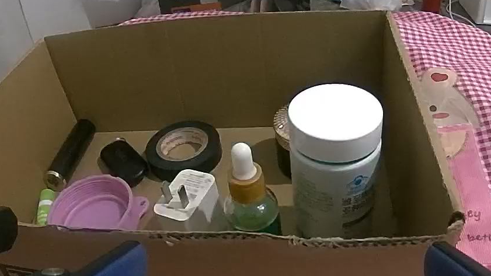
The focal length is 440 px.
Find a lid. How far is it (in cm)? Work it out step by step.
Position in the image: (334, 122)
Endpoints: (289, 123), (382, 123)
Apparent span = 382 - 289 = 93 px
Actual span ≈ 4.9 cm
Distance = focal length · actual span / apparent span = 440 · 4.9 / 93 = 23.2 cm
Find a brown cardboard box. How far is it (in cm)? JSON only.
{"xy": [227, 72], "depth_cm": 37.7}
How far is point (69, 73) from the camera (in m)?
0.383
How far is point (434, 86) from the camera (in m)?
0.432
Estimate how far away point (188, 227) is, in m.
0.274
